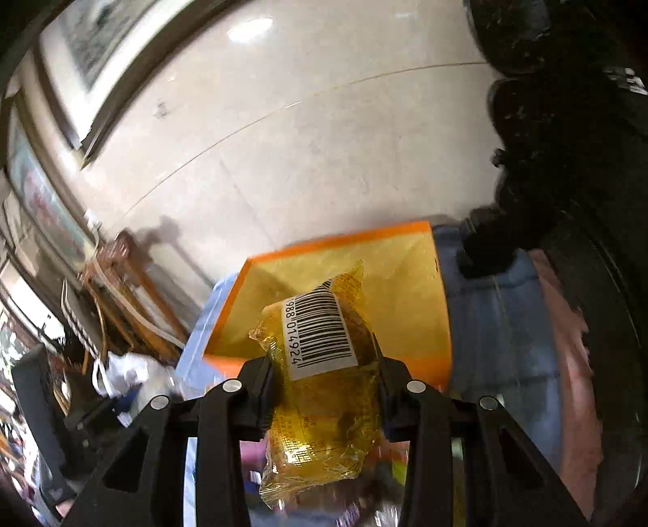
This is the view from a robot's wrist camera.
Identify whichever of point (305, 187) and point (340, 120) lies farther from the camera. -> Point (305, 187).
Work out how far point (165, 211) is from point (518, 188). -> 27.5 inches.
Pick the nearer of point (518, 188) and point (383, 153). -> Point (518, 188).
